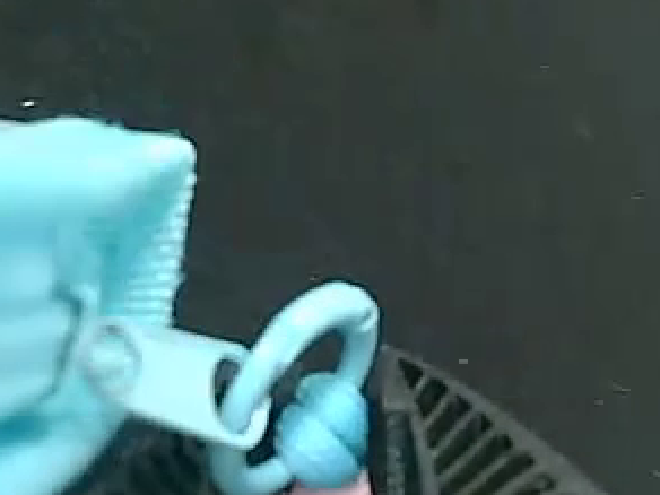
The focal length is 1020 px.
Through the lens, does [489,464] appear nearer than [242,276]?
Yes

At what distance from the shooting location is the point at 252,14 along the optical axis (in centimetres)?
23.1

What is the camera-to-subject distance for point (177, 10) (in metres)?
0.221

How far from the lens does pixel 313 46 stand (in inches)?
9.36

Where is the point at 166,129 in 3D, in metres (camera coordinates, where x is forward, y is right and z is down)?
(0.213, -0.034, -0.024)

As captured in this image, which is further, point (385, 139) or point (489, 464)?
point (385, 139)

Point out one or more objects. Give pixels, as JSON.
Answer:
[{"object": "slider", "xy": [105, 351]}]

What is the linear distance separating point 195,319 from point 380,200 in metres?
0.055

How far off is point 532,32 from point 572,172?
0.135 ft

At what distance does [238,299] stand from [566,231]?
9.7 centimetres

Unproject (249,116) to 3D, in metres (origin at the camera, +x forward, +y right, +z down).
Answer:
(0.224, -0.018, -0.029)

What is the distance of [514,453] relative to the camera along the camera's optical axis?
0.105 meters

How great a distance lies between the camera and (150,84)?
213 mm

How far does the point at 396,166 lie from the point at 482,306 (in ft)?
0.130

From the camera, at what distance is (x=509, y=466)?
0.336 ft

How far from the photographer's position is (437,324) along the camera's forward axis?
237 mm

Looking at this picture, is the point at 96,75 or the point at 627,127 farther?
the point at 627,127

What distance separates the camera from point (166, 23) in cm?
21.9
